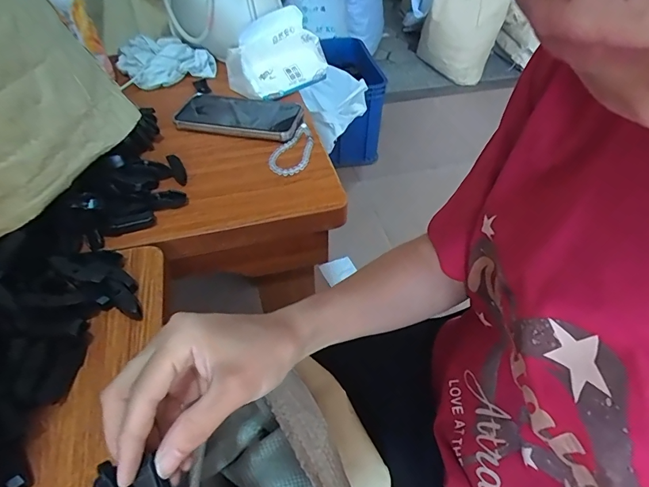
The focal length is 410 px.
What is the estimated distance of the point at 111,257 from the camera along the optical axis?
38.8 centimetres

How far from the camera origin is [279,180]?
48.5 centimetres

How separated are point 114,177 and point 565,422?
1.496 ft

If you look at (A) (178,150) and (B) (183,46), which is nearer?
(A) (178,150)

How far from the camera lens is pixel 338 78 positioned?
1009mm

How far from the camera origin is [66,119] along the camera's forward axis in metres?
0.40

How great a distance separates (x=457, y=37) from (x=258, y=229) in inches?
67.05

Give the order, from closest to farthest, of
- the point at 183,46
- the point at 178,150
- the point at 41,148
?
the point at 41,148 → the point at 178,150 → the point at 183,46

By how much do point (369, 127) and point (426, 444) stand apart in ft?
3.63

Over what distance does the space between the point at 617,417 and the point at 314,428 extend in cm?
22.3

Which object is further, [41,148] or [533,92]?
[41,148]

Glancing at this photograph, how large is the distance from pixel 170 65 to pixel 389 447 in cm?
60.7

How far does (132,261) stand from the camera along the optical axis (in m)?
0.39

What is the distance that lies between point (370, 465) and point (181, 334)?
24.7 cm

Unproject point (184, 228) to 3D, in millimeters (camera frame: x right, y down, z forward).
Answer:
(-148, -16, 432)

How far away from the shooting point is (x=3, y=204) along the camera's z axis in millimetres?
349

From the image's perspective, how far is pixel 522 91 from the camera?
25.0 centimetres

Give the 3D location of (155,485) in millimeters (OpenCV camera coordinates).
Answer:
(-85, 121, 204)

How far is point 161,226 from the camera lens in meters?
0.43

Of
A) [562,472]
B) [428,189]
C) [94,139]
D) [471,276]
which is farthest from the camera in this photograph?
[428,189]

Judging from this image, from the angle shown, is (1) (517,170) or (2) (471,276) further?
(2) (471,276)

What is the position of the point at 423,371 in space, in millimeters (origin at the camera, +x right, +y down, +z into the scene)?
(100, 129, 411)

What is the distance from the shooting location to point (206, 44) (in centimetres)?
64.2
